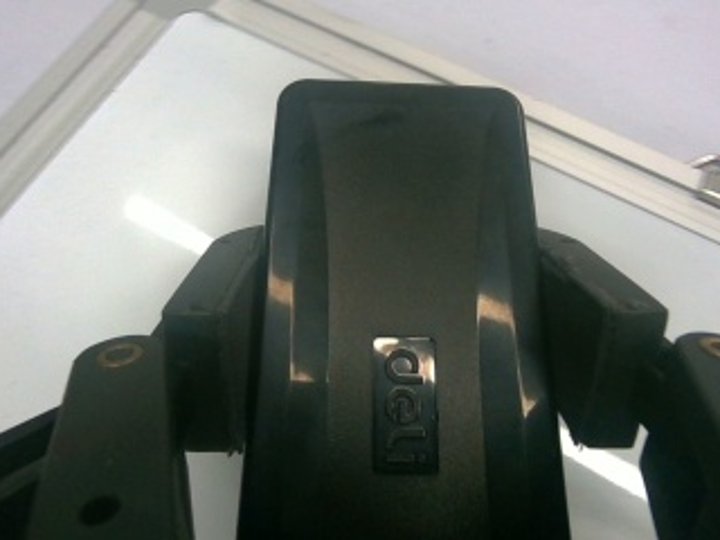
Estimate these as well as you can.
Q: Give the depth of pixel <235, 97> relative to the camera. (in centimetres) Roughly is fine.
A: 13 centimetres
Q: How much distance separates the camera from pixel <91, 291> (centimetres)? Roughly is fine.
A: 11 centimetres
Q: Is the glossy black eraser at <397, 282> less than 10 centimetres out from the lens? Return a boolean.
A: true
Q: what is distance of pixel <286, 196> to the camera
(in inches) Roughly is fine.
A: 3 inches
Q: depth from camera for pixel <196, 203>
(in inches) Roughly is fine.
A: 5 inches
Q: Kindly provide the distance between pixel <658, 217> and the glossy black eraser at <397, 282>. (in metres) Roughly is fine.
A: 0.09 metres
